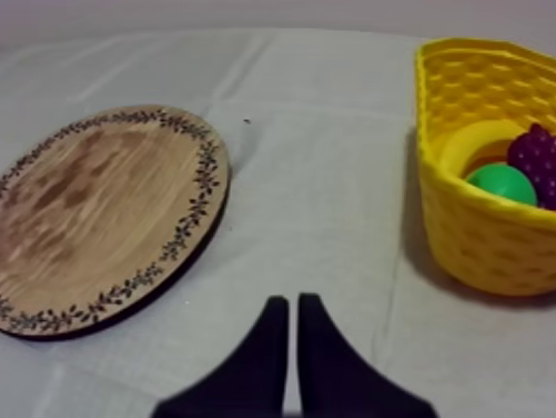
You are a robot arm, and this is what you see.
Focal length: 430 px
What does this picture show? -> A robot gripper is above a pale surface with a round wooden board on the left and a yellow basket of colorful fruit-like items on the right.
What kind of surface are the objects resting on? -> They are resting on a flat surface with a pale, whitish-grey covering.
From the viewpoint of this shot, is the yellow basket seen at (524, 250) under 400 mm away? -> Yes.
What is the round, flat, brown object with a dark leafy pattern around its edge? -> A round wooden board
